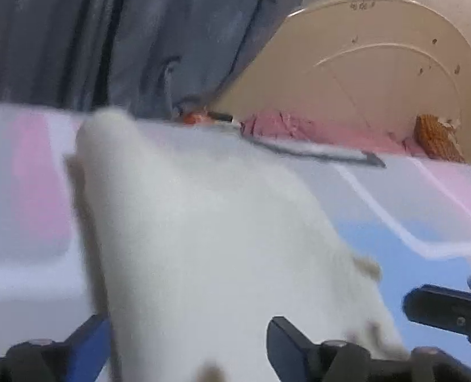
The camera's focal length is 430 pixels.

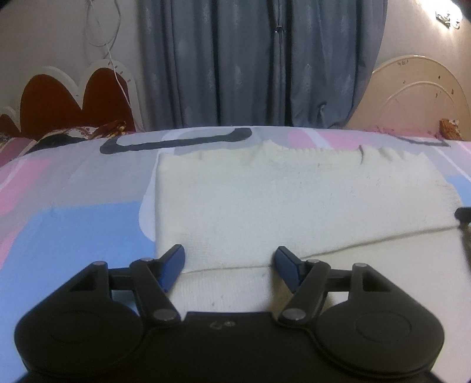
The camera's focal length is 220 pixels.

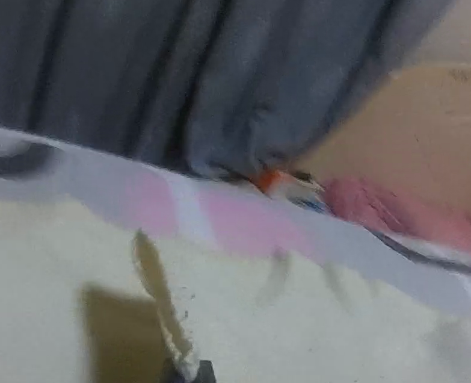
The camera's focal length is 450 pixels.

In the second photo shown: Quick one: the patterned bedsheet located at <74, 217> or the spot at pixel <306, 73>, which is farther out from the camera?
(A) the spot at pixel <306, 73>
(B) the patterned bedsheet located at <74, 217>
(A)

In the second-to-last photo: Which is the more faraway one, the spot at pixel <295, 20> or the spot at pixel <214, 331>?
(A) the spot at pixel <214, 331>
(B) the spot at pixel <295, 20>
(B)

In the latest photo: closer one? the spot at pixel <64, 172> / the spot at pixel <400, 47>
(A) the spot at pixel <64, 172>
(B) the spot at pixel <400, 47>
(A)

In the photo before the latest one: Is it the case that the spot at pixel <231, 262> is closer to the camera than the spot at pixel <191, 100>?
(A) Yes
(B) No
(A)

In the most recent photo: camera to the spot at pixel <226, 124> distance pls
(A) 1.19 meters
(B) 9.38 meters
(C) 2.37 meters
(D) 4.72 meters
(A)

